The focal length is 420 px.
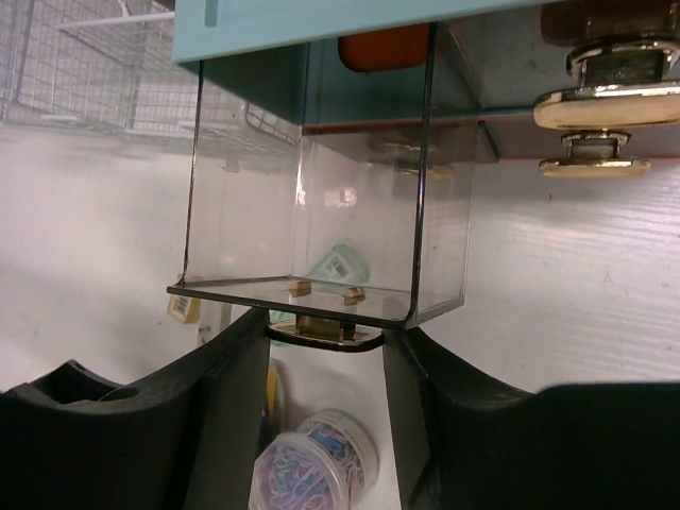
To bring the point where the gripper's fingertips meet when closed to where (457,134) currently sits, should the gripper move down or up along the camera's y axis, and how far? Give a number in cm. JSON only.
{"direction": "up", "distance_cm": 5.8}

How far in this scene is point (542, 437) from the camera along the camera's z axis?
1.53 inches

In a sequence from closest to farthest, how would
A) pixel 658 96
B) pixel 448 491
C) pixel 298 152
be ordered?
pixel 448 491 < pixel 658 96 < pixel 298 152

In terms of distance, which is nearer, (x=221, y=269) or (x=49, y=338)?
(x=221, y=269)

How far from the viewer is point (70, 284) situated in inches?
15.73

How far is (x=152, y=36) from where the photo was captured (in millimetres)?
347

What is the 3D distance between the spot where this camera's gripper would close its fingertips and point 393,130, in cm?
8.2

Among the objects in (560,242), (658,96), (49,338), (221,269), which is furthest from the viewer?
(49,338)

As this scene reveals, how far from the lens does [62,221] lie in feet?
1.337

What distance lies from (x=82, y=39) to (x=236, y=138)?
24.3 centimetres

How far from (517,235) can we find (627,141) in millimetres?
70

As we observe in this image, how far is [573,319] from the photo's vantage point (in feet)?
0.678

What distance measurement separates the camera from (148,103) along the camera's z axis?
0.351 meters

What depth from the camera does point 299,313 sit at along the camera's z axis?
123mm

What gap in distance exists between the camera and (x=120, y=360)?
0.364 m

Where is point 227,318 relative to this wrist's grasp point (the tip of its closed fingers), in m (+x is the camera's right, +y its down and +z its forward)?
(-0.077, 0.024, 0.155)

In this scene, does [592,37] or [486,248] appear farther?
[486,248]

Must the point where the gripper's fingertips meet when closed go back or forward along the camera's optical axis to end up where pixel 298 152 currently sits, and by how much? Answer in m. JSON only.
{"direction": "forward", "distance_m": 0.038}

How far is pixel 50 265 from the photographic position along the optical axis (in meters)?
0.415

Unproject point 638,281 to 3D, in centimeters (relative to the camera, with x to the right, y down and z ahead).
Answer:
(13.9, 1.1, 19.4)

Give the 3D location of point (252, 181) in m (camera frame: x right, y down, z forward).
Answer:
(-0.035, -0.030, 0.164)

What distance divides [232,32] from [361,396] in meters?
0.210

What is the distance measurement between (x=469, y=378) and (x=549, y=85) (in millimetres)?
93

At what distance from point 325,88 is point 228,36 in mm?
67

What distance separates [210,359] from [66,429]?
0.164 feet

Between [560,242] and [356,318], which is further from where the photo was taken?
[560,242]

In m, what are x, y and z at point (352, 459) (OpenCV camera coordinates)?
(0.006, 0.112, 0.233)
